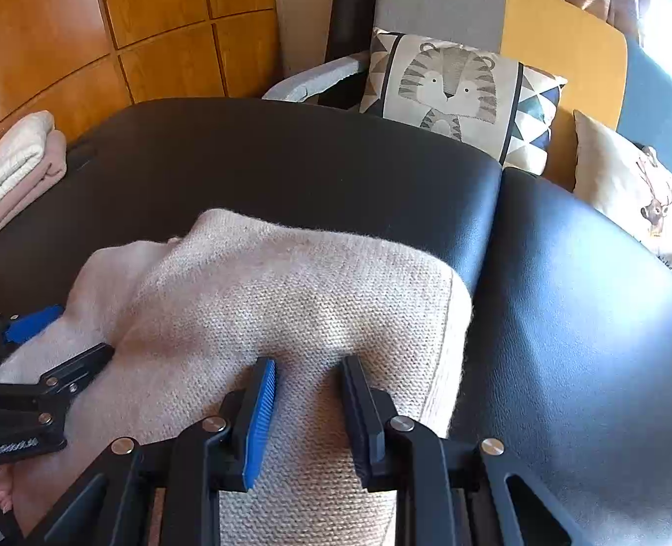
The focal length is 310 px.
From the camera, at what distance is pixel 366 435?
2.85 inches

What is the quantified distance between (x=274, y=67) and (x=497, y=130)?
1.016m

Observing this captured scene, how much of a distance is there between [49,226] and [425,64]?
832mm

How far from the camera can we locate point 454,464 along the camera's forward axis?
64 millimetres

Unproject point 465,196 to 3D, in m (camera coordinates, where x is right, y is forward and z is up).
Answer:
(0.131, 0.281, 0.077)

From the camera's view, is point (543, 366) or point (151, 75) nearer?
point (543, 366)

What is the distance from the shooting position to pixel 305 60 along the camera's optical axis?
1082 millimetres

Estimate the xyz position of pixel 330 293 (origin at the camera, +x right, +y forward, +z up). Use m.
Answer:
(-0.003, 0.129, -0.009)

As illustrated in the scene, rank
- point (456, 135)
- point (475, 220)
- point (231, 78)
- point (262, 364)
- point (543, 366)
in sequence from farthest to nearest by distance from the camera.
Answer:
point (231, 78) > point (456, 135) > point (475, 220) > point (543, 366) > point (262, 364)

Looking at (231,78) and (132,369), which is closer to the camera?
(132,369)

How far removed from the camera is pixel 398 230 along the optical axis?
24.5cm

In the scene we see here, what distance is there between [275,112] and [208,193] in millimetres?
215

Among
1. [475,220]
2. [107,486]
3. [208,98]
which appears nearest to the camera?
[107,486]

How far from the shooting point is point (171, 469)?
2.04 inches

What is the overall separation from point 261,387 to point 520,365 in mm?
169

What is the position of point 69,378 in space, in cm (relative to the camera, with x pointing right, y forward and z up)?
(-14.2, 11.0, -5.6)

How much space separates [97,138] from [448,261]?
2.235 feet

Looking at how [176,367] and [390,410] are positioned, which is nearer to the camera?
[390,410]

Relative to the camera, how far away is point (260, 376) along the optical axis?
9.9 cm

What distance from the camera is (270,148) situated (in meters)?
0.337

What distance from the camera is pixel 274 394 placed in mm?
107

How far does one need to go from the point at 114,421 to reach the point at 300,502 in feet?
0.301

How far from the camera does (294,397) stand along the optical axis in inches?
4.21
